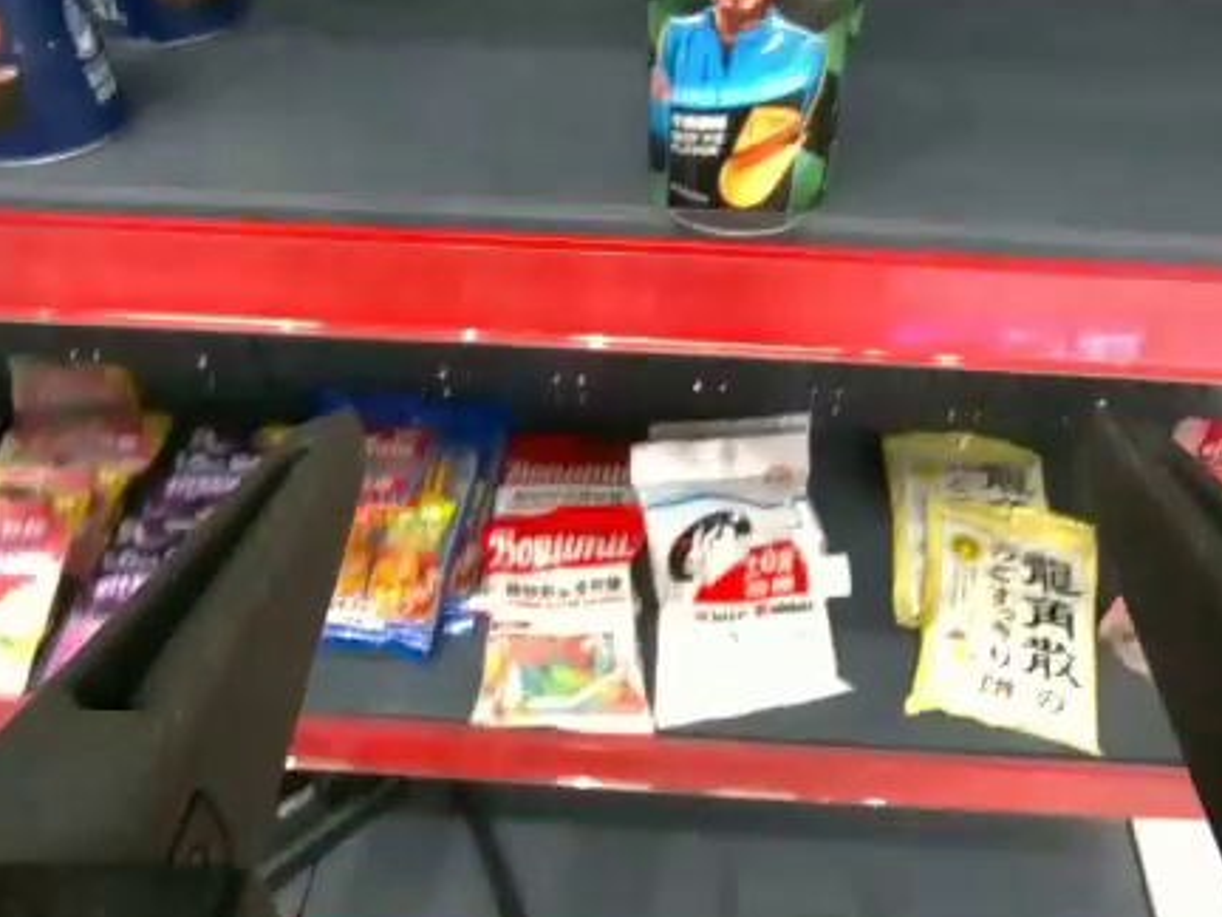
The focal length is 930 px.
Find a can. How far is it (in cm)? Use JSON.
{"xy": [751, 21], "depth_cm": 26.6}
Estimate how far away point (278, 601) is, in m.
0.096
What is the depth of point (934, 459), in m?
0.789
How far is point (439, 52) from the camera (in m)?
0.432
